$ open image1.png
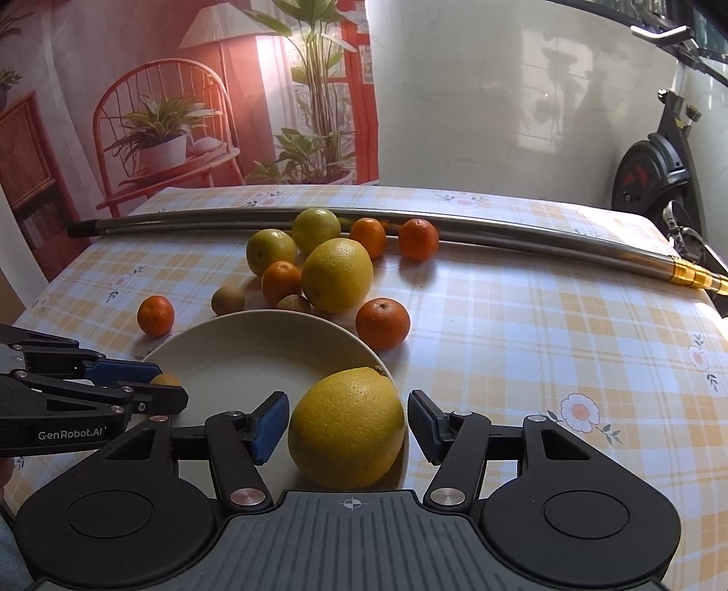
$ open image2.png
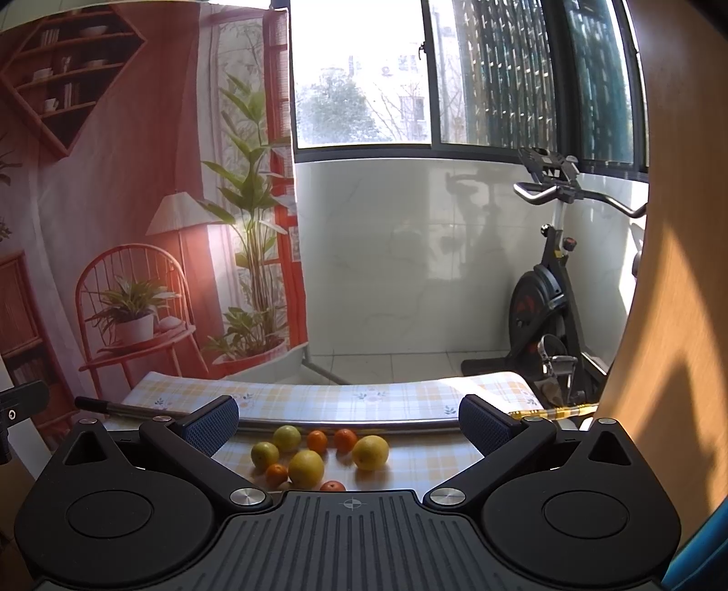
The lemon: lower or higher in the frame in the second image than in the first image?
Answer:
Lower
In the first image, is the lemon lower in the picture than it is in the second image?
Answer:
No
